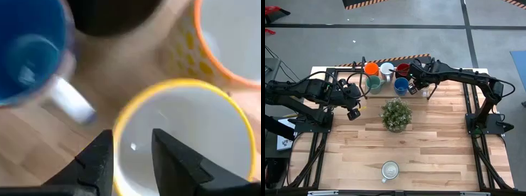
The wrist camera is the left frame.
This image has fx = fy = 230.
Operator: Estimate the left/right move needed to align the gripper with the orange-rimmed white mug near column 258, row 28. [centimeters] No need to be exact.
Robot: right: 9 cm
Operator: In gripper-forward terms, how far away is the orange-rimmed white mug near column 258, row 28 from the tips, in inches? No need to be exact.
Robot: 3 in
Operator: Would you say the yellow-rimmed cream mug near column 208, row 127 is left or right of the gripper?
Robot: right
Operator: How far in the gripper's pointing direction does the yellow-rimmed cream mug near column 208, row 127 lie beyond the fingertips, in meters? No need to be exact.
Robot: 0.04 m
